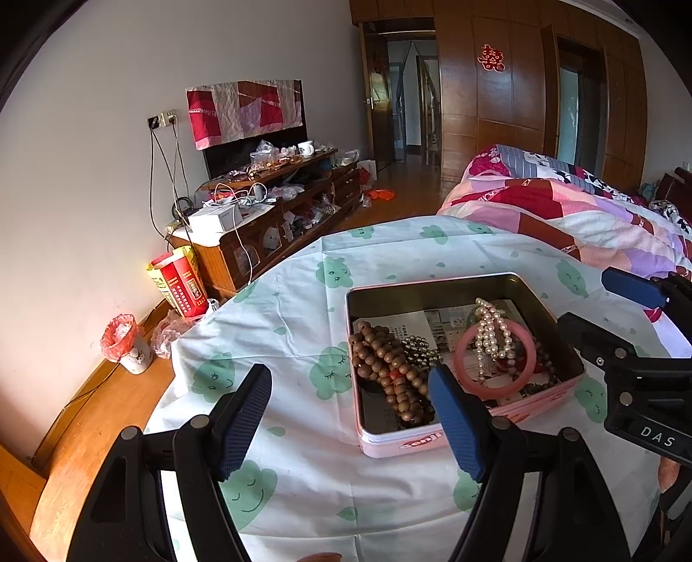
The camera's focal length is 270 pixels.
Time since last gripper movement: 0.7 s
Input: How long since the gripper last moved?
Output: The gripper last moved 0.7 s ago.
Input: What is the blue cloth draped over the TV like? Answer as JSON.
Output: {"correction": "The cloth over the TV is not blue; it is a red and pale patchwork pattern."}
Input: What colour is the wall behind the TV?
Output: The wall behind the TV is light grey.
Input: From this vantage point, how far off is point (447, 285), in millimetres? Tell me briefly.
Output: I'd estimate 261 mm.
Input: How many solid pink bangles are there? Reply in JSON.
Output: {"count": 1}
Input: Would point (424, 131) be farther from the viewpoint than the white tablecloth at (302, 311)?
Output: yes
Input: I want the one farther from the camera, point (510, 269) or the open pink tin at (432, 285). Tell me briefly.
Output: Point (510, 269) is more distant.
